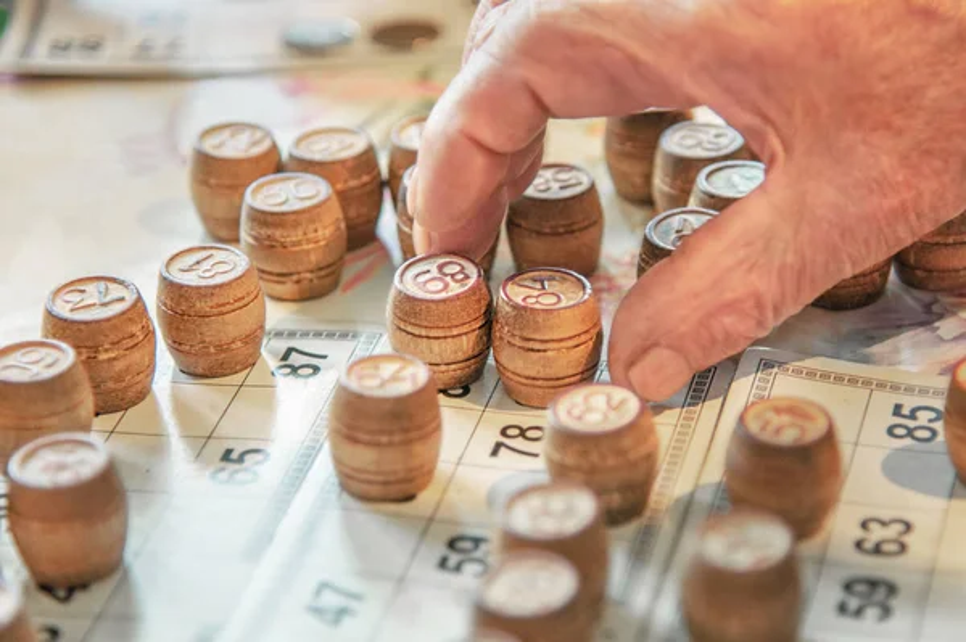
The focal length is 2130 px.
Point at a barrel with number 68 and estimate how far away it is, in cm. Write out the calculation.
Location: (441, 316)
Opposite edges: (424, 256), (462, 385)
Size in pixels = sqrt((462 - 424)**2 + (385 - 256)**2) = 134 px
Real size ~ 2.7 cm
Distance = focal length * real size / size in pixels = 2130 * 2.7 / 134 = 42.9 cm
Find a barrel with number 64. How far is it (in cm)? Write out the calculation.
Location: (385, 428)
Opposite edges: (382, 501), (388, 354)
Size in pixels = sqrt((388 - 382)**2 + (501 - 354)**2) = 147 px
Real size ~ 2.8 cm
Distance = focal length * real size / size in pixels = 2130 * 2.8 / 147 = 40.6 cm
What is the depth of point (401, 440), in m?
0.398
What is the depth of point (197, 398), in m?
0.442
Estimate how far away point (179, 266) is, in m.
0.449
